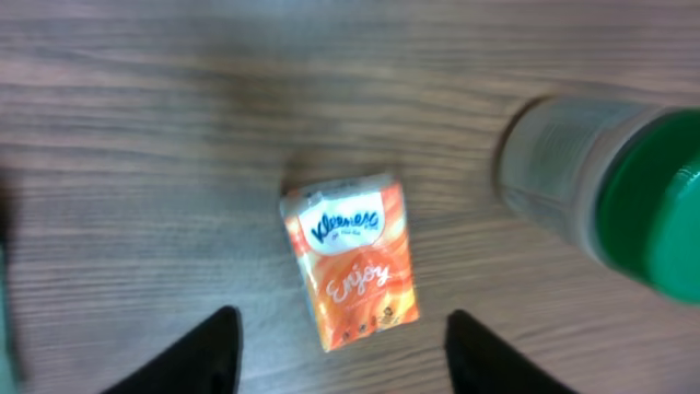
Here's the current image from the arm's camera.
### If you stretched a string from the green-lidded jar seen at <614, 197> straight to the orange Kleenex tissue pack seen at <353, 259>, how long would it be?
The actual distance between the green-lidded jar seen at <614, 197> and the orange Kleenex tissue pack seen at <353, 259> is close to 9.9 centimetres.

### Estimate the camera's range to the point at <331, 266>.
From the viewpoint of this photo, the point at <331, 266> is 15.2 centimetres away.

### Find the distance between the orange Kleenex tissue pack seen at <353, 259> and the camera.
The distance between the lens and the orange Kleenex tissue pack seen at <353, 259> is 15.4 centimetres.

### Please report the distance between the lens and the green-lidded jar seen at <614, 197>.
The distance from the camera to the green-lidded jar seen at <614, 197> is 12.2 centimetres.

### Next: the point at <588, 267> or the point at <107, 187>, which is closer to the camera?
For the point at <588, 267> versus the point at <107, 187>, closer to the camera is the point at <107, 187>.

### How far is the point at <506, 66> from me, looking through this camera?
In this image, the depth of the point at <506, 66> is roughly 16.8 centimetres.

### Tell me the distance from the viewpoint to the point at <254, 70>.
In camera coordinates, the point at <254, 70> has a depth of 14.4 centimetres.

### How far back from the lens is the point at <303, 171>?
Relative to the camera, the point at <303, 171> sits at a depth of 16.3 centimetres.

